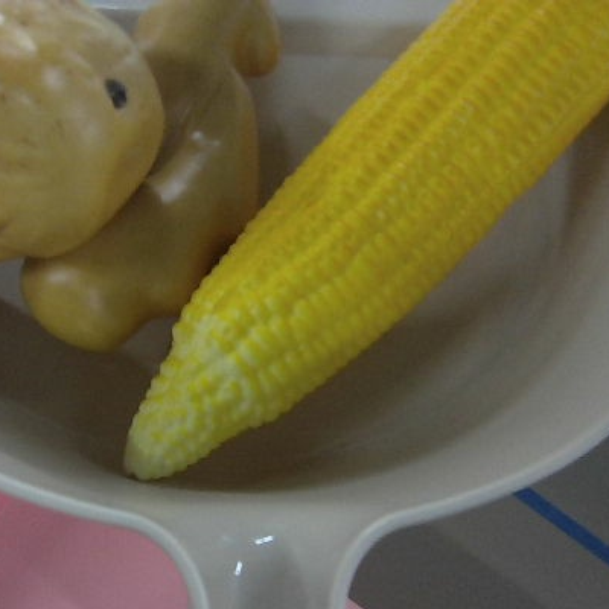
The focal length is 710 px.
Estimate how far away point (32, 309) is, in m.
0.173
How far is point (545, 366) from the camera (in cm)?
17.3
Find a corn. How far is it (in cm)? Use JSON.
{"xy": [504, 79], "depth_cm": 16.6}
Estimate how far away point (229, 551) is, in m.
0.131
